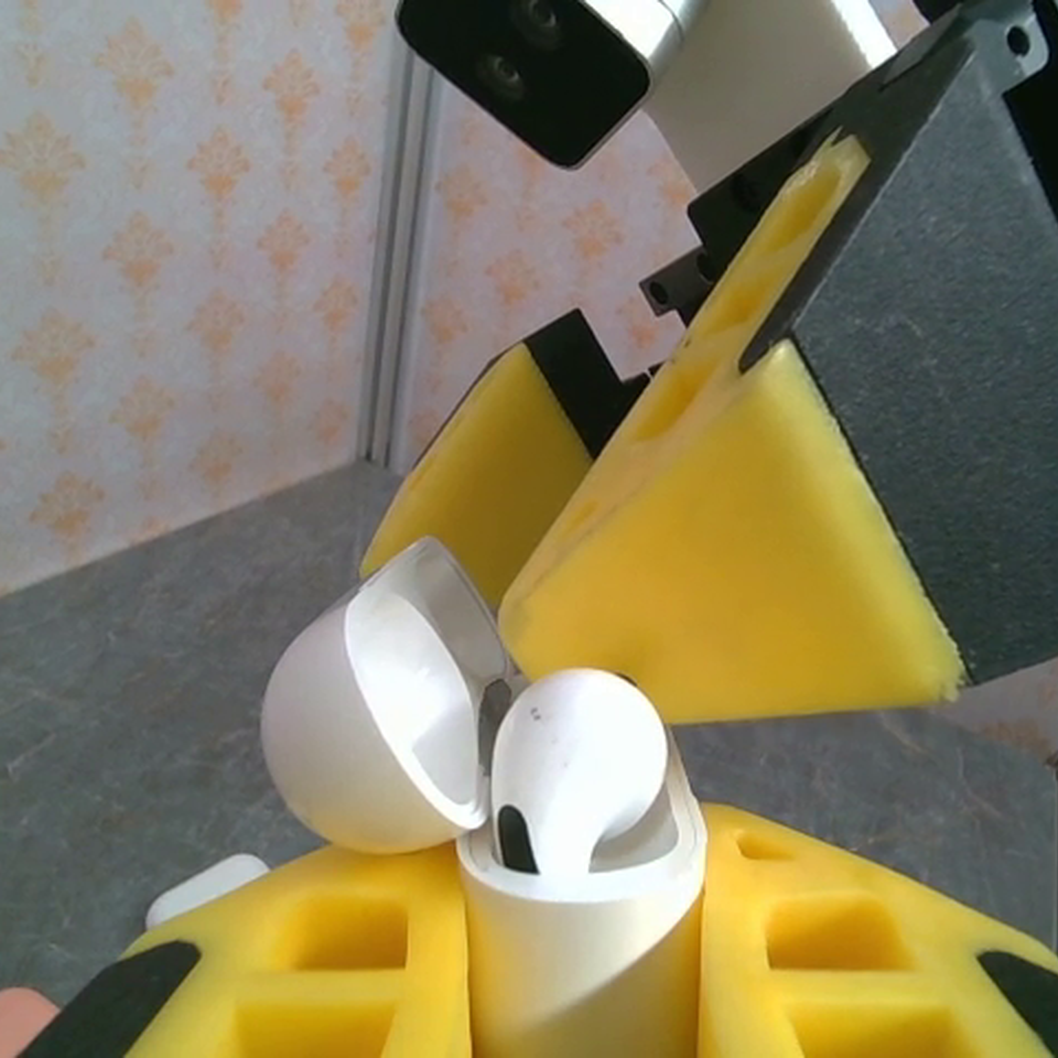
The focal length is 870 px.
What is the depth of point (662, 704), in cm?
8.4
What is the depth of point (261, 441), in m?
0.82
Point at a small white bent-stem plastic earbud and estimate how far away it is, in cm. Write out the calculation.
Pixel: (580, 739)
Edge pixels: (579, 671), (579, 873)
Apparent size = 873 - 671 = 202 px
Physical size ≈ 1.6 cm
Depth = focal length * physical size / apparent size = 870 * 1.6 / 202 = 6.9 cm
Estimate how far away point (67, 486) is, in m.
0.65
